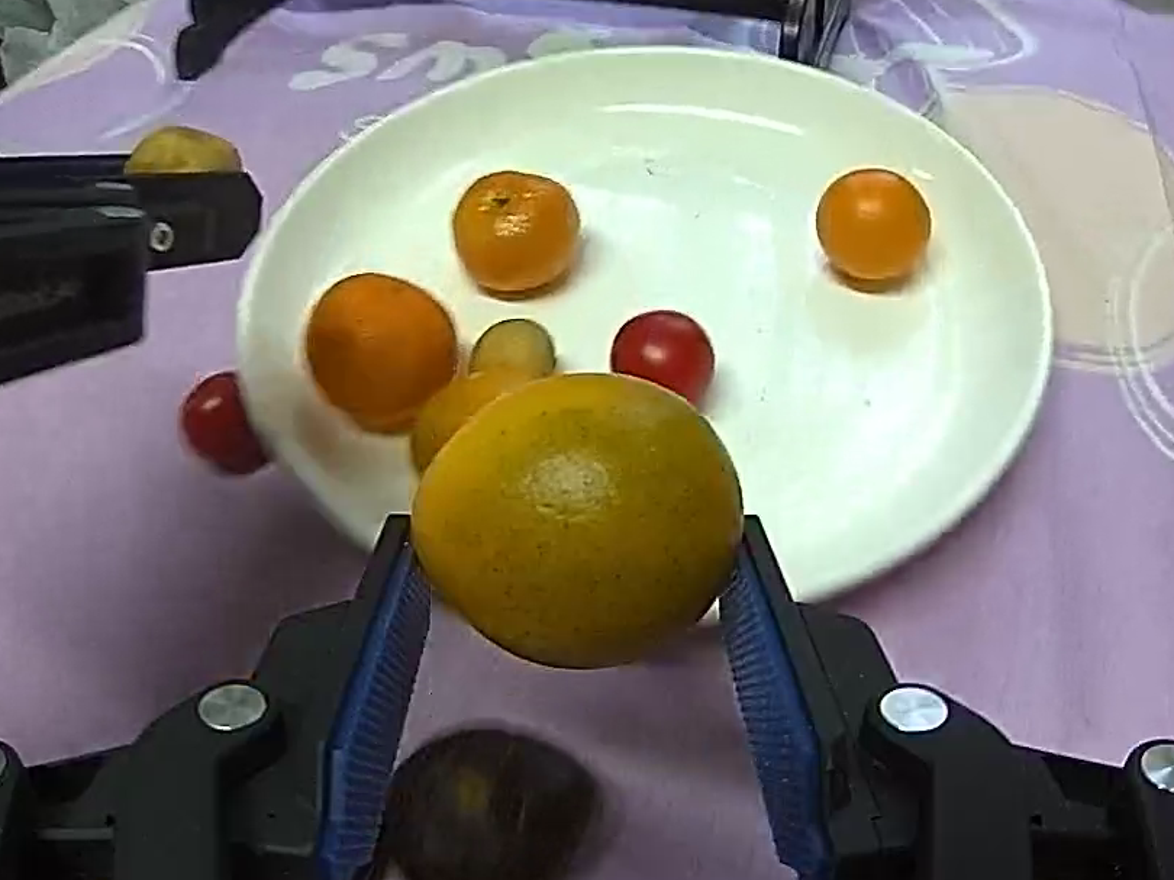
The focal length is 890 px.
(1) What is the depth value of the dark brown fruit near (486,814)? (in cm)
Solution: 16.5 centimeters
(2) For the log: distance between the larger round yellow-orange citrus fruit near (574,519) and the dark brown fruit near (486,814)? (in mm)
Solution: 107 millimeters
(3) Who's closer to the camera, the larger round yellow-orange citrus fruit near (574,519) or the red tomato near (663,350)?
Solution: the larger round yellow-orange citrus fruit
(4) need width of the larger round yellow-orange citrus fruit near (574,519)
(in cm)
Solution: 3.8 centimeters
